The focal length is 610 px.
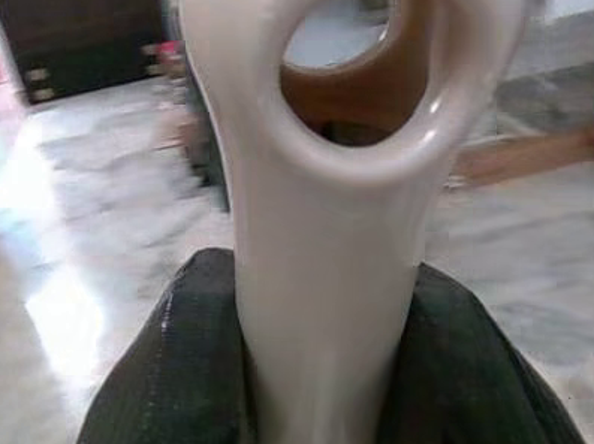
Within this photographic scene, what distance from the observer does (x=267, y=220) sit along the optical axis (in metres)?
0.064

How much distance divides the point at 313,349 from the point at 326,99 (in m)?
0.028

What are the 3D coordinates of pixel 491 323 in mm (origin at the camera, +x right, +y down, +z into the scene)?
(30, 16, 95)

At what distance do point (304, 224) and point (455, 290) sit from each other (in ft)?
0.126

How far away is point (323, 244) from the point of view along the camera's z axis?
61 mm

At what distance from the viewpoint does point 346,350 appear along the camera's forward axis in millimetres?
68

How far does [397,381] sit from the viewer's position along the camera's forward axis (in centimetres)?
7.4

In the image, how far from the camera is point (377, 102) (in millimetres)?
63

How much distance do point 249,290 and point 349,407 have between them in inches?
0.74

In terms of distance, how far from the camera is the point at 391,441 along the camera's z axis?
7.6cm

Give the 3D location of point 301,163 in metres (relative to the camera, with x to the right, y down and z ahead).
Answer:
(0.000, -0.005, 0.057)

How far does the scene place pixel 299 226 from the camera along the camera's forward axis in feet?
0.200

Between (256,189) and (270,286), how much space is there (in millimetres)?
11

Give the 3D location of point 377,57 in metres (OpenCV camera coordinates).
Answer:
(0.008, -0.017, 0.065)

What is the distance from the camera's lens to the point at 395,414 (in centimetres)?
7.4

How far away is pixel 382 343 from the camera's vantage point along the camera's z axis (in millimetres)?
69
